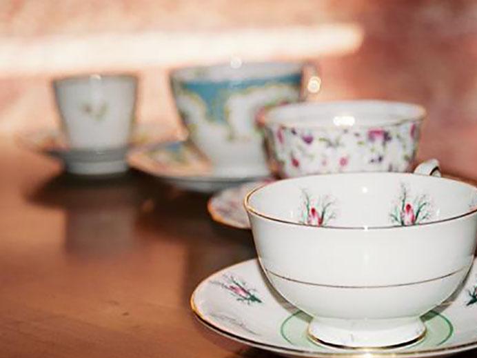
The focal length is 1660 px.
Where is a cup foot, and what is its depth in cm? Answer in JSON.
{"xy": [367, 332], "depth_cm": 72.3}
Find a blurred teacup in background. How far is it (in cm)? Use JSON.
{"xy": [342, 136], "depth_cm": 90.4}
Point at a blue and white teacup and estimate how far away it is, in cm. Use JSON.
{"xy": [236, 109], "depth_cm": 106.0}
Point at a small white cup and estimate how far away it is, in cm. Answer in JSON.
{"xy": [96, 110], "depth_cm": 112.3}
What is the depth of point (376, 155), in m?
0.910
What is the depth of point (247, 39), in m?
1.532
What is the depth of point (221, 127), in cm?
106.3
